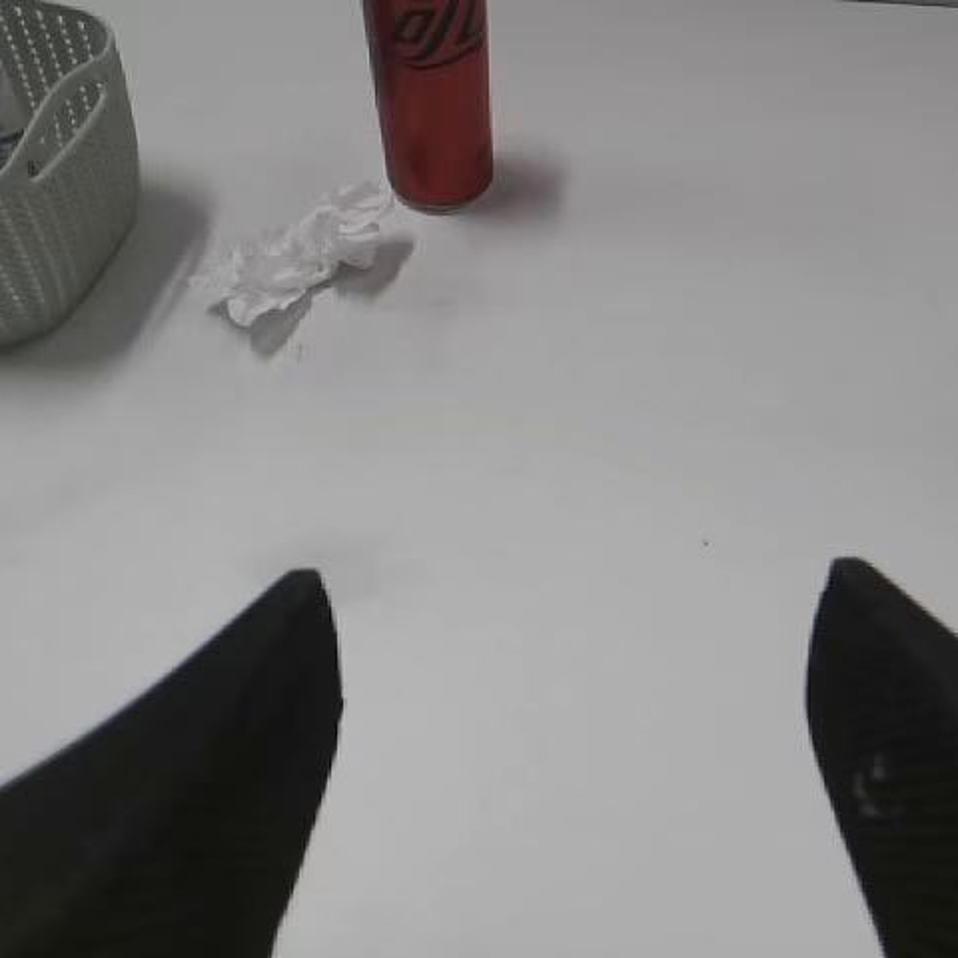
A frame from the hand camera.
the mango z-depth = No mango visible.
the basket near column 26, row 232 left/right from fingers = Left by 20.8cm.
